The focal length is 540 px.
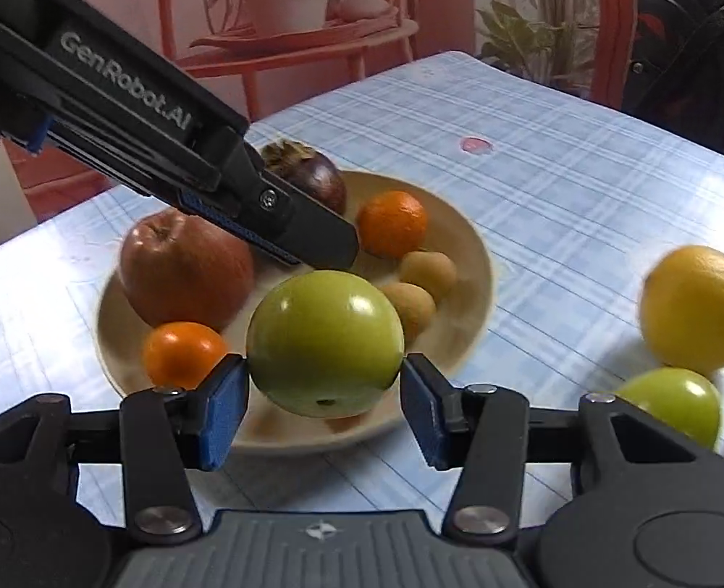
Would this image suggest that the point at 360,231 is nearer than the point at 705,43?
Yes

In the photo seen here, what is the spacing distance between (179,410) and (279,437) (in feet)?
0.397

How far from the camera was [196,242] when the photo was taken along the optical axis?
23.2 cm

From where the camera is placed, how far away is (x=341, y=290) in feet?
0.404

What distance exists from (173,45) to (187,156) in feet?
2.577

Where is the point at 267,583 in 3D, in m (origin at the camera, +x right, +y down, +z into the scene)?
(-0.009, 0.030, 0.050)

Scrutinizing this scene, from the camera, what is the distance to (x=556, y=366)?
0.238 meters

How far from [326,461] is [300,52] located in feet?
2.528

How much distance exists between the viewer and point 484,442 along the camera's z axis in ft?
0.266

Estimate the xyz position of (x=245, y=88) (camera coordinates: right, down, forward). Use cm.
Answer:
(-19.2, -33.8, 83.8)

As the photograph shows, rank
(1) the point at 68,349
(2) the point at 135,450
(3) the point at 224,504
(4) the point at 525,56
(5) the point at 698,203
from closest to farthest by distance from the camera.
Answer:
(2) the point at 135,450
(3) the point at 224,504
(1) the point at 68,349
(5) the point at 698,203
(4) the point at 525,56

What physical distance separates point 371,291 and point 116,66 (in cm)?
7.5

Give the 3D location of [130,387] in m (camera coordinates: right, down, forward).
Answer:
(-0.100, 0.043, 0.221)

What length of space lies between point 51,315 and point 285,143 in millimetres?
176

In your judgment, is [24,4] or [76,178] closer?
[24,4]

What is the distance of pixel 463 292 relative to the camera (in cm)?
25.7

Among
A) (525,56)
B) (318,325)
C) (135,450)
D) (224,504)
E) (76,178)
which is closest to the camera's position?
(135,450)

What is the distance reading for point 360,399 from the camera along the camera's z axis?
4.99 inches

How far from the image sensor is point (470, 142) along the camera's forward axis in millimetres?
406

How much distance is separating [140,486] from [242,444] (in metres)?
0.133

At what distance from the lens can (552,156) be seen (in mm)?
382

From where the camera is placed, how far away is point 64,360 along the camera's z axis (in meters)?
0.264

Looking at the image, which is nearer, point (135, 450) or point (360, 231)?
point (135, 450)
